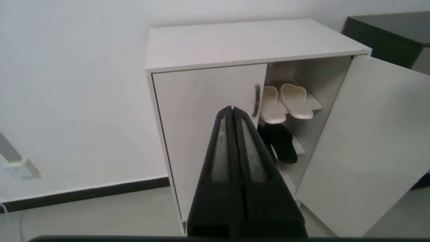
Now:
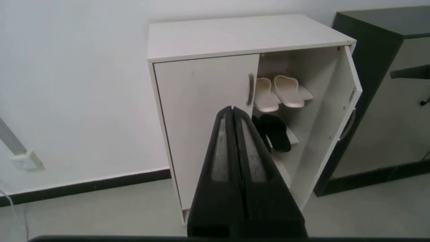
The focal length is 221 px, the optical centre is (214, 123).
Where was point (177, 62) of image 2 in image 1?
[177, 72]
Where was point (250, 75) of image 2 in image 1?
[257, 86]
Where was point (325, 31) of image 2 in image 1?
[337, 39]
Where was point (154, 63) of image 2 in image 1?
[152, 73]
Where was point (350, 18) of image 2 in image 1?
[362, 23]
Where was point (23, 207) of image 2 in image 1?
[18, 214]
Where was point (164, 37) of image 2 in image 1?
[164, 43]
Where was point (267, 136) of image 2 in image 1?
[272, 145]
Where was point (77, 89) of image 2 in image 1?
[74, 95]
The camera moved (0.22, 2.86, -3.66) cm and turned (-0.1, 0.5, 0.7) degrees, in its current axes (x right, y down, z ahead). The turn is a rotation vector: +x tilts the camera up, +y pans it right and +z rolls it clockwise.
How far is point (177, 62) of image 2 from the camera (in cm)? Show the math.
In image 1: (177, 72)
Lens distortion: small
With the camera's turn undone = (177, 72) rotated by (0.1, -0.5, -0.7) degrees = (174, 72)
Shift in y = 72 - 62 = 10 px
Pixels from centre = 72 - 123 = -51 px
Depth = (focal length · move down - pixels from centre · move ahead) / shift = (221 · 2.86 - (-51) · (-3.66)) / 10 = (632.06 - 186.66) / 10 = 445.4 / 10 = 44.5 cm
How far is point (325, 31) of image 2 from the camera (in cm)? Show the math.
In image 1: (337, 39)
Lens distortion: small
With the camera's turn undone = (337, 39) rotated by (0.1, -0.5, -0.7) degrees = (334, 37)
Shift in x = 334 - 325 = 9 px, too small to triangulate
Depth by eye ≈ 56.8 cm
